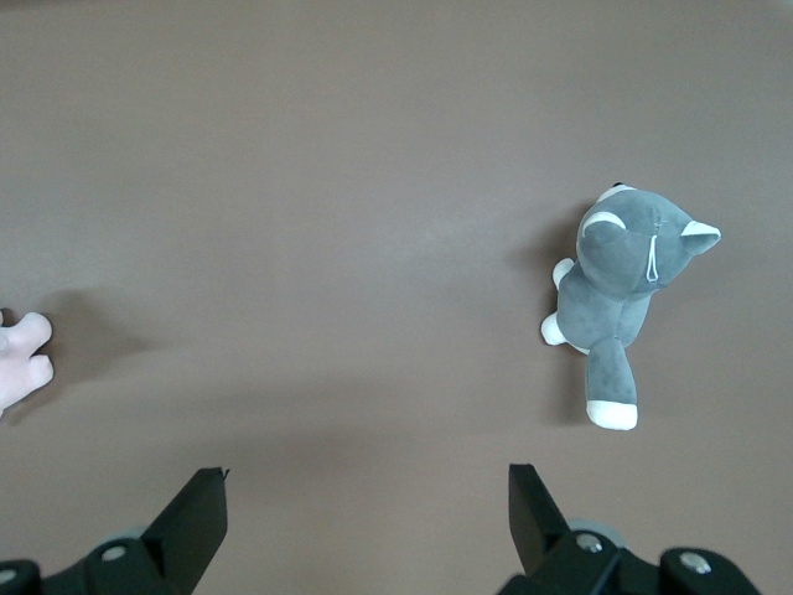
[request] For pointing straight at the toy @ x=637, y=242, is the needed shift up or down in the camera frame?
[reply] up
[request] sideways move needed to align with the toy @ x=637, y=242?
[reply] 25.2 centimetres to the right
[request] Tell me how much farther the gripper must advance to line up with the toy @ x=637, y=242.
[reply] about 32.3 centimetres
